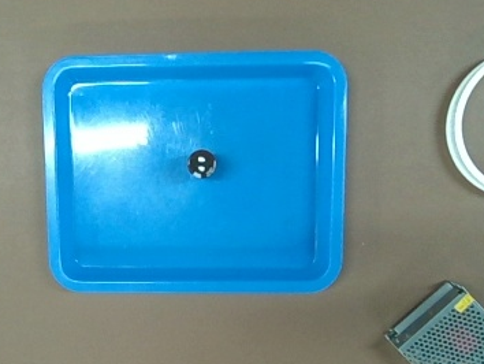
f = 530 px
Operator: how wide the blue tray is? No need to be exact. Answer in a sentence.
Robot: I'd estimate 13 inches.
Operator: Please report the distance between the lens and the blue tray. No need to be exact. Tell me briefly.
Robot: 25 inches, roughly.
